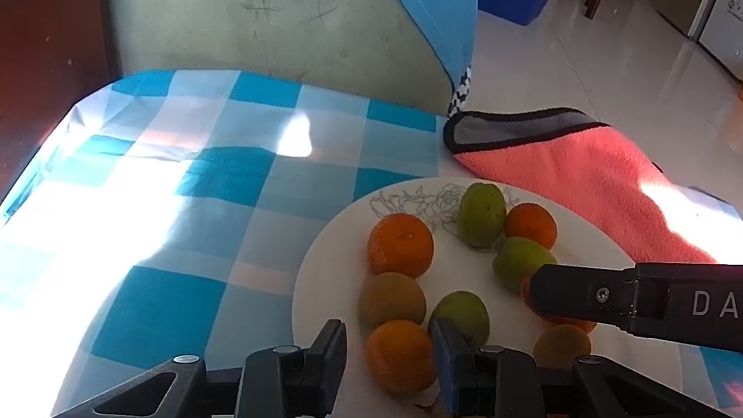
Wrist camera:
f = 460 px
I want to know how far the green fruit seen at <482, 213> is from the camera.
24.5 centimeters
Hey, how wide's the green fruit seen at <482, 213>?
2.6 centimeters
